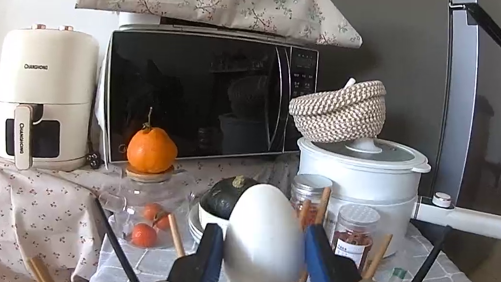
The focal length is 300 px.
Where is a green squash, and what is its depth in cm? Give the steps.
Pixel: (221, 197)
Opposite edges: (211, 213), (241, 176)
Apparent size = sqrt((241 - 211)^2 + (213 - 176)^2) = 48 px
True size ≈ 7.7 cm
Depth = focal length * true size / apparent size = 300 * 7.7 / 48 = 48.1 cm
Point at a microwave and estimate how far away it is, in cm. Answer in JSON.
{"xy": [216, 89], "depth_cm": 55.4}
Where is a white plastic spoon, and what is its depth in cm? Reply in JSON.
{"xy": [264, 256], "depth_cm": 11.2}
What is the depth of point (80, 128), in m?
0.518
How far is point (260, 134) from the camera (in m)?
0.631
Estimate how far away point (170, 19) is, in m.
0.472
